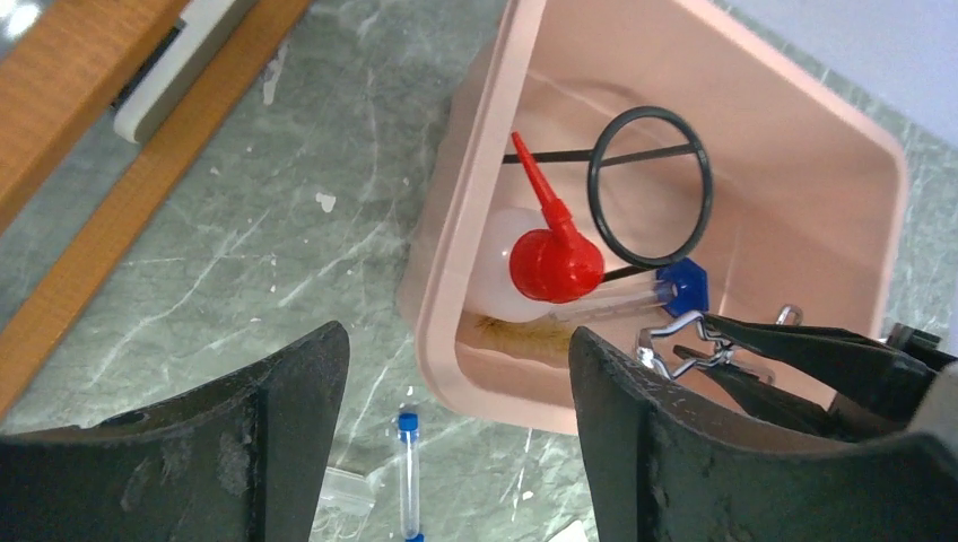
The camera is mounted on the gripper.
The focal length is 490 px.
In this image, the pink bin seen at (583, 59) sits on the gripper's right.
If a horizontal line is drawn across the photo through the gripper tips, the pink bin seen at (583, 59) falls above it.
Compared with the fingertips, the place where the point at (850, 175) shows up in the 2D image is higher.
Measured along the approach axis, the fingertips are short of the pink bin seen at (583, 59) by 19.6 centimetres.
